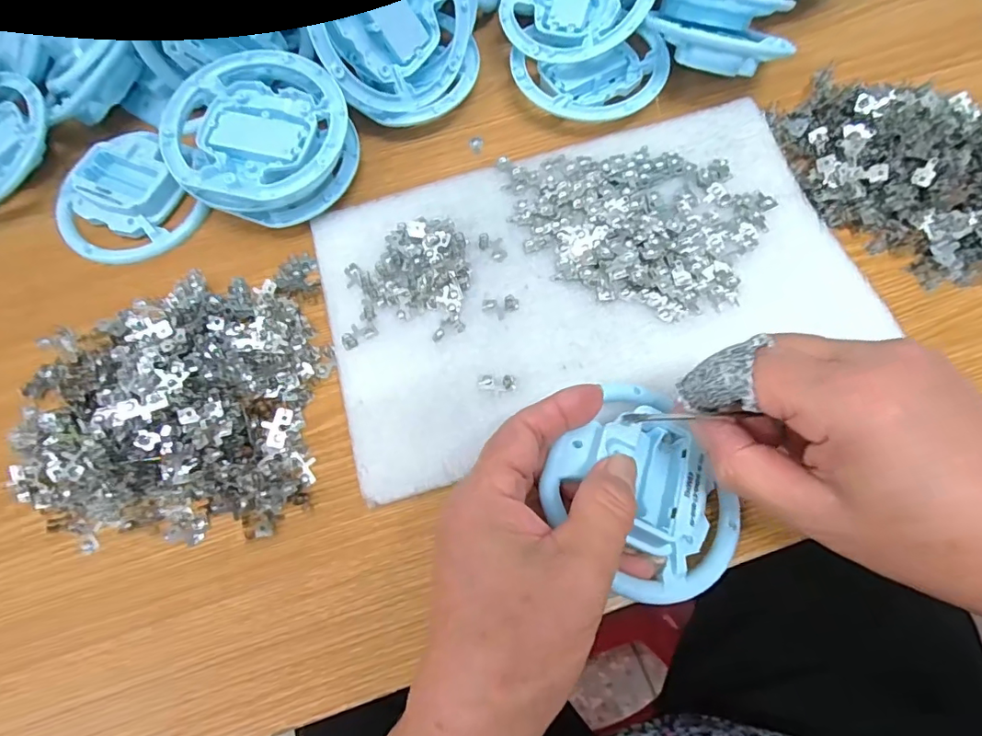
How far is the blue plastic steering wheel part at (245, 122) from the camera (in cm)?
31.0
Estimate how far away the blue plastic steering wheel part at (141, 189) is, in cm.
33.5
